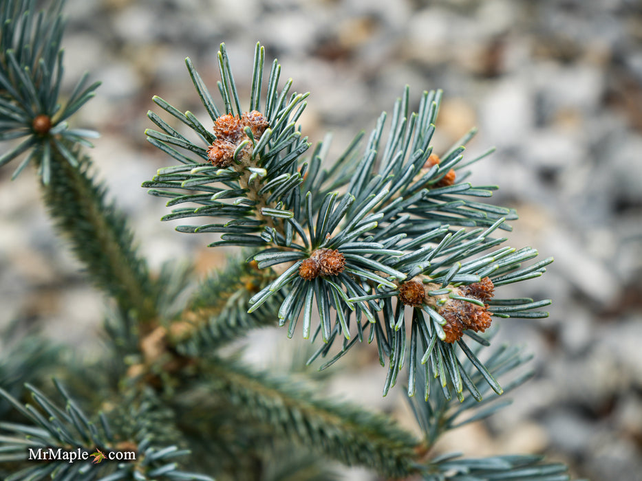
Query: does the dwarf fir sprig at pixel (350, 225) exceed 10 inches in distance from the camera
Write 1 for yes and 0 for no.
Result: 0
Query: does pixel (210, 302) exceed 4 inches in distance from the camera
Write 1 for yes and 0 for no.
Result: 1
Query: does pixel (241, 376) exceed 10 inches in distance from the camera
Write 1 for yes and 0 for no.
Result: 0
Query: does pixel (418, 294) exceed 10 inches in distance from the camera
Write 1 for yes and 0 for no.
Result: 0
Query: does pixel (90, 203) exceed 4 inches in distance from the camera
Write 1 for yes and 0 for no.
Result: 1
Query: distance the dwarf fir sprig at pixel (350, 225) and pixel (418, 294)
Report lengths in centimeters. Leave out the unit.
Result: 1.8
